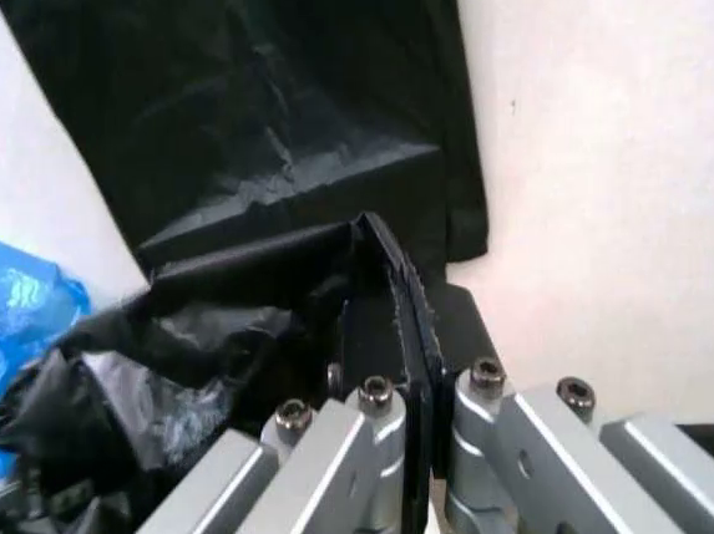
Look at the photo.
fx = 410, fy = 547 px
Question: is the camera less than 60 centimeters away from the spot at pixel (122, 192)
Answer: yes

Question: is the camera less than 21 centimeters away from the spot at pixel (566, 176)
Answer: no

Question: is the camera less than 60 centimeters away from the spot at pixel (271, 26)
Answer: yes

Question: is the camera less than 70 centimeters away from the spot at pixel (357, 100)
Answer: yes

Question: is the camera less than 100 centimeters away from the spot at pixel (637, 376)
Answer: yes

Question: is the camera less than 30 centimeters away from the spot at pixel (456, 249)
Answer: no

